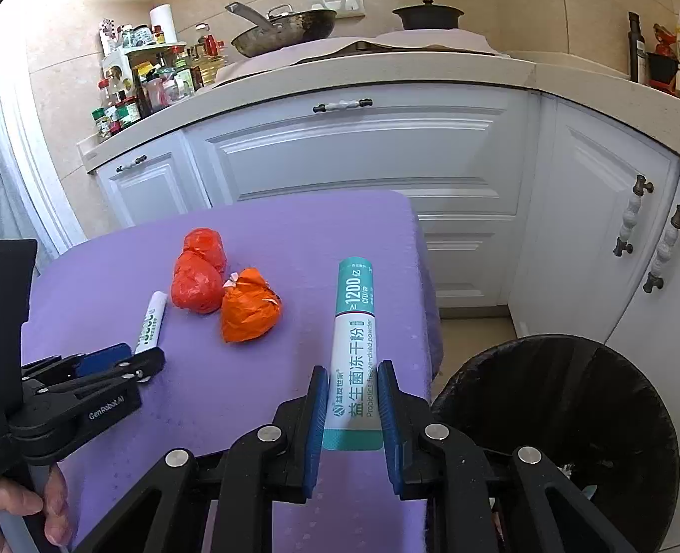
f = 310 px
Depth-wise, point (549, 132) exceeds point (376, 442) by 0.36 meters.
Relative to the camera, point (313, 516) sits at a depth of 0.11 meters.
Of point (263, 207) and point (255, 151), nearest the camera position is point (263, 207).
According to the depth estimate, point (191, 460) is 0.06 meters from the camera.
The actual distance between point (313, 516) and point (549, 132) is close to 0.69 meters.
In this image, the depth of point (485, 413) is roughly 0.26 meters.
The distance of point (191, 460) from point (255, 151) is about 0.69 meters.
